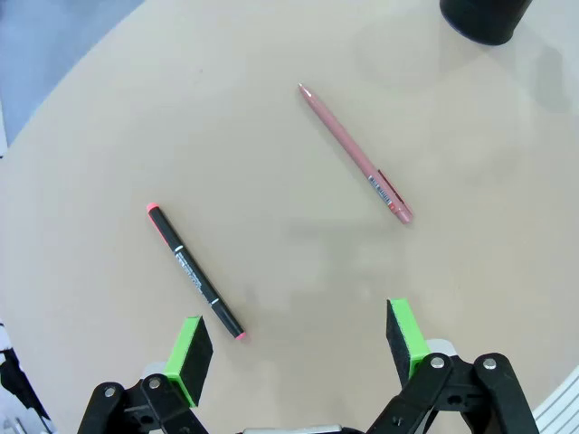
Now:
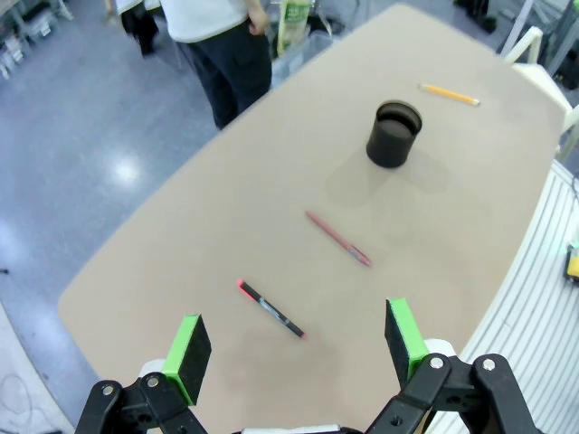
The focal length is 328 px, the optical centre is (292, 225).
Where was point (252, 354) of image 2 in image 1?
[156, 341]
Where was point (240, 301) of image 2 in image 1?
[150, 240]
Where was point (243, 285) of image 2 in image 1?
[156, 212]
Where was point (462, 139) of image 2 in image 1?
out of view
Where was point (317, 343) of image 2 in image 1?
[267, 354]
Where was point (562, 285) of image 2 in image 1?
out of view
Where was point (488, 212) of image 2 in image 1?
out of view
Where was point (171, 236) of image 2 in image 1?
[84, 121]
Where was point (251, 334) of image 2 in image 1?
[157, 305]
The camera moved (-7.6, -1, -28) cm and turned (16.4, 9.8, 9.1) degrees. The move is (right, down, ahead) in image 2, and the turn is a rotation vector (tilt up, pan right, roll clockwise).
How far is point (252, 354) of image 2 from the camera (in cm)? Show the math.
Match in image 1: (156, 341)
Lens distortion: too large to triangulate
Depth by eye: about 47.7 cm
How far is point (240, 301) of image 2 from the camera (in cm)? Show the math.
Match in image 1: (150, 240)
Lens distortion: too large to triangulate
Depth by eye: about 50.8 cm
